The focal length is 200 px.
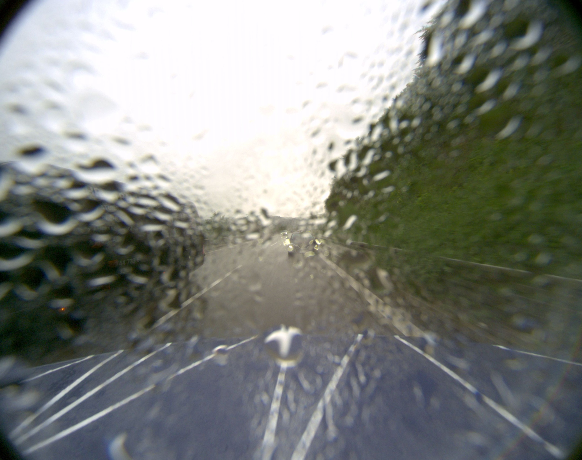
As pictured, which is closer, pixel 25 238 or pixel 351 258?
pixel 25 238

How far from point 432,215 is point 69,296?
10.4 metres

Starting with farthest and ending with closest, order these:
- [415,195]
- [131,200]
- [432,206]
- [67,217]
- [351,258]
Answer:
[415,195], [351,258], [432,206], [131,200], [67,217]

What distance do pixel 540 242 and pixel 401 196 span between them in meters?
11.7

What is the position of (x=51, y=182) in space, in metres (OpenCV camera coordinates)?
(-3.30, -0.68, 2.80)

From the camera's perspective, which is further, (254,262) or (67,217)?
(254,262)

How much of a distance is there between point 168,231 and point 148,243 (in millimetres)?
765

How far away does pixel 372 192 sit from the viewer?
983 inches

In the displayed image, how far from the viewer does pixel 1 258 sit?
90.6 inches

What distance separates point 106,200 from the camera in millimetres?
3620

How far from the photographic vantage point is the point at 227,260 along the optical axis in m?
11.7

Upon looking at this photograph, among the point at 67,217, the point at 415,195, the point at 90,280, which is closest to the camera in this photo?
the point at 67,217

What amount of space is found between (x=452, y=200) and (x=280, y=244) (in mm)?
16817

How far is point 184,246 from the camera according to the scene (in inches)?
226

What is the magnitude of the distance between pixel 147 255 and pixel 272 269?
496 centimetres

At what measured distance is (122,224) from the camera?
3.83 metres

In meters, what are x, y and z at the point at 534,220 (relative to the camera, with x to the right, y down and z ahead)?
(4.06, -0.19, 3.42)

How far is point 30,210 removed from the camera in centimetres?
251

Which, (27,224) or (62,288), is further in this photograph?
(62,288)

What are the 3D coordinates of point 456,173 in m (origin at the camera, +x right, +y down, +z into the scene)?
(8.69, -3.08, 10.83)

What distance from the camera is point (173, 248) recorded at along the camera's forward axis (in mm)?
5365

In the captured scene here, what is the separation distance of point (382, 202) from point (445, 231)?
48.9 ft

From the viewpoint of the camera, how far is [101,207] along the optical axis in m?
3.41
